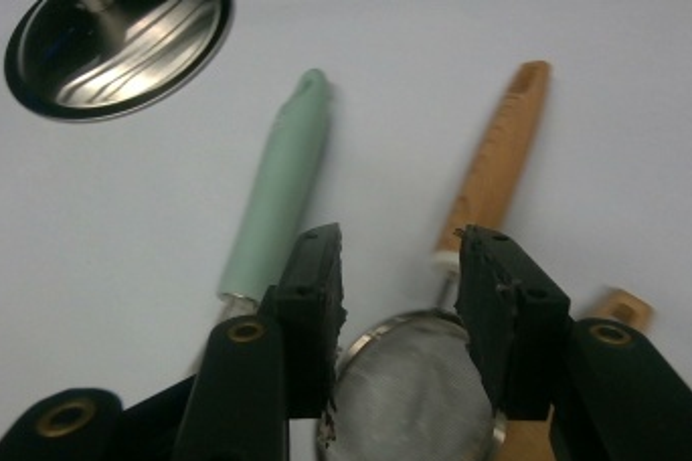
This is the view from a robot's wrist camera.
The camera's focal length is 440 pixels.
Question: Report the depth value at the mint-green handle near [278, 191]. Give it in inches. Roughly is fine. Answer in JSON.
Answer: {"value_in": 7}

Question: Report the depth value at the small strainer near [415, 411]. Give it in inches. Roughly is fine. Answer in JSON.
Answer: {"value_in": 6}

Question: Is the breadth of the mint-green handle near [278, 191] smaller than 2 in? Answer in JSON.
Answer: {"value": true}

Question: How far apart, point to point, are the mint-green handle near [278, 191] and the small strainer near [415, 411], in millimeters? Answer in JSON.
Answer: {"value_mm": 103}

